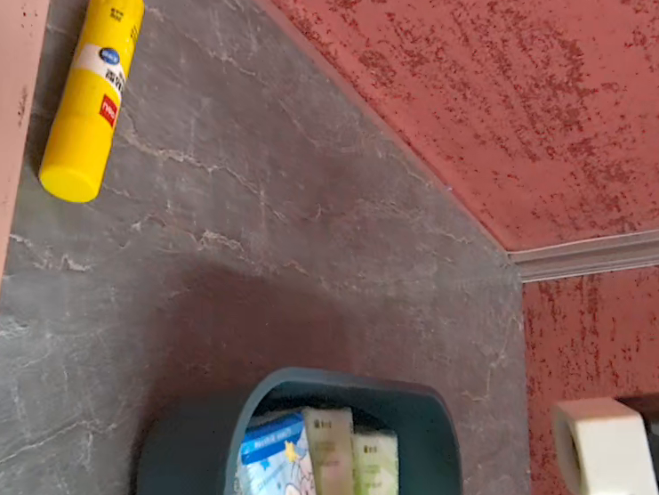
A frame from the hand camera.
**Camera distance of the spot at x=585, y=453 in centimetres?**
About 22.7 cm.

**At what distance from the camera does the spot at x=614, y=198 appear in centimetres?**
The camera is 78.0 cm from the spot at x=614, y=198.

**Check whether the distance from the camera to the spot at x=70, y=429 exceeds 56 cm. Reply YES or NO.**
NO

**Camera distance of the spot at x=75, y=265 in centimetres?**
Approximately 24.3 cm.

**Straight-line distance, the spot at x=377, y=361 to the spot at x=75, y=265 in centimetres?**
Best guess: 29.0 cm.

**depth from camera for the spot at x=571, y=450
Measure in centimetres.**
Close to 23.8 cm.

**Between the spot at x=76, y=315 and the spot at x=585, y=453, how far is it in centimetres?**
~19.5 cm

